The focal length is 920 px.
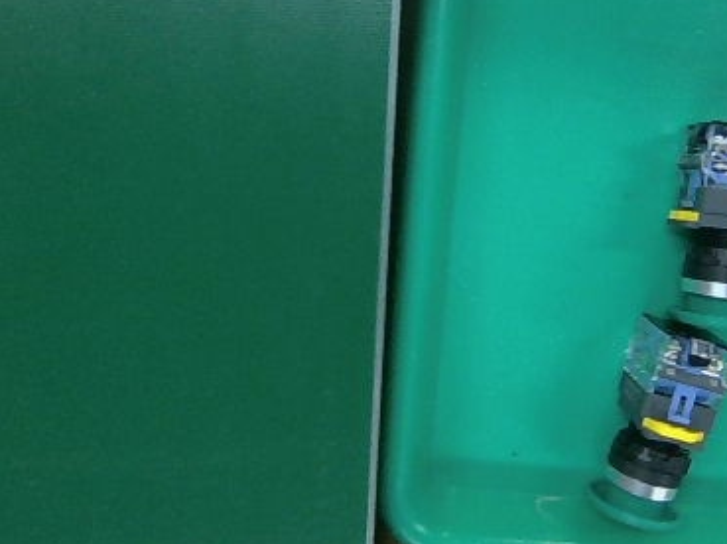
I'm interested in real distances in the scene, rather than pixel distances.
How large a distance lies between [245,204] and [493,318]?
0.401 ft

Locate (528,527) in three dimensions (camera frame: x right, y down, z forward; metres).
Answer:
(0.066, 0.102, 0.366)

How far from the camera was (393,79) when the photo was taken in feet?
0.948

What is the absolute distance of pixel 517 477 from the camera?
1.242 feet

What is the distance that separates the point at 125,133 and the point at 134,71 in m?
0.019

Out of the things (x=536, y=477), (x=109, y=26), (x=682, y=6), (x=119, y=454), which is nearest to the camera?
(x=109, y=26)

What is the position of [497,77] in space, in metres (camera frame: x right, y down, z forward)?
(0.052, -0.075, 0.351)

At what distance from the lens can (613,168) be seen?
0.356 metres

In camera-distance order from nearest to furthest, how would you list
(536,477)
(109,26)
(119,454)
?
(109,26) → (119,454) → (536,477)

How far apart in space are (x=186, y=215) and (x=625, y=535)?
0.215 meters

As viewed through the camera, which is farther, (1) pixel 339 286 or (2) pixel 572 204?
(2) pixel 572 204

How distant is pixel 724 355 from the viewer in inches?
13.18

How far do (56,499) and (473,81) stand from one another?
21.0cm

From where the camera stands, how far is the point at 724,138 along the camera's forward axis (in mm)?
327

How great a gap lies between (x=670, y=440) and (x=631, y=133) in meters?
0.119

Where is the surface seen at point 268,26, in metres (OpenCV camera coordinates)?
(-0.029, -0.077, 0.287)

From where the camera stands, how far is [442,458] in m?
0.377

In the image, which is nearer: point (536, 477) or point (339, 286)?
point (339, 286)

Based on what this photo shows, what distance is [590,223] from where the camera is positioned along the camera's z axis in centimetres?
36.0

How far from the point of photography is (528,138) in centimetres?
35.5

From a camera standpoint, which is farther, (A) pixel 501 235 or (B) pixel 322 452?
(A) pixel 501 235

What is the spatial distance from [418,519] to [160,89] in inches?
7.42

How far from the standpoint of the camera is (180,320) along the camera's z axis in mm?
303
